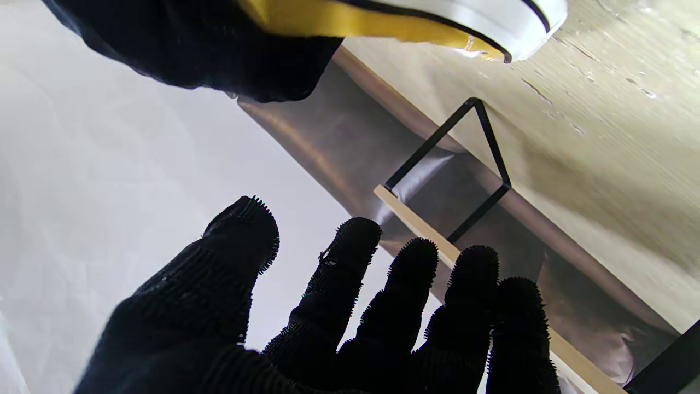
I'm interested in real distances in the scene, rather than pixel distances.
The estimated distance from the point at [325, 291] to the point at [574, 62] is 0.249 m.
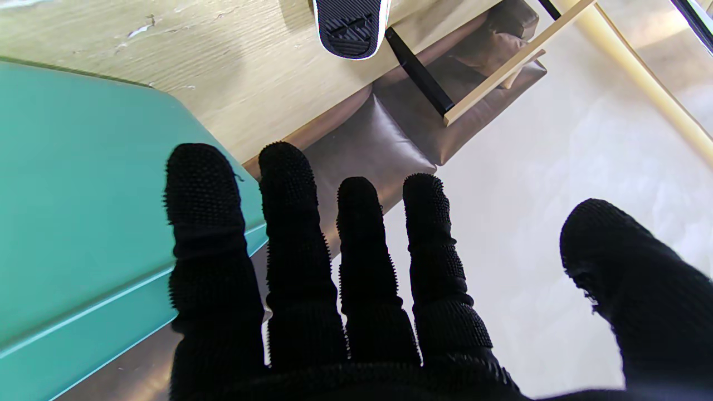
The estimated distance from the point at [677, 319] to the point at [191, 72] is 0.322 m.
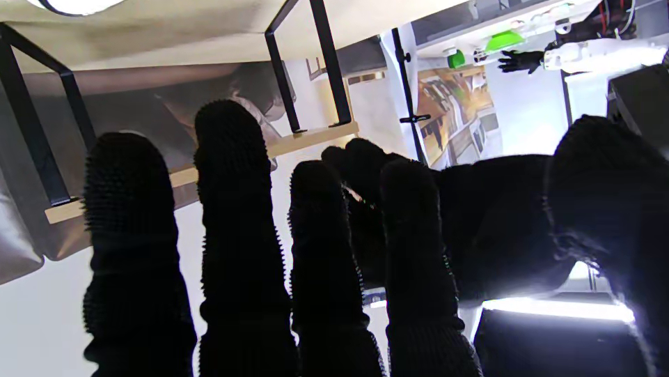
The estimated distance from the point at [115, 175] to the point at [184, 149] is 0.569 m.
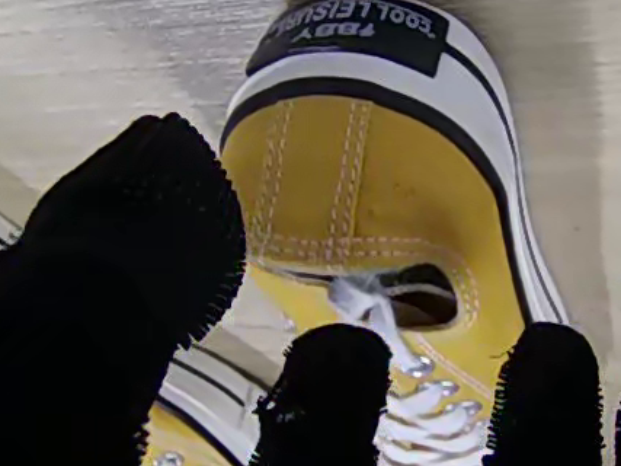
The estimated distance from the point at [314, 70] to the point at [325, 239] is 0.036 m.
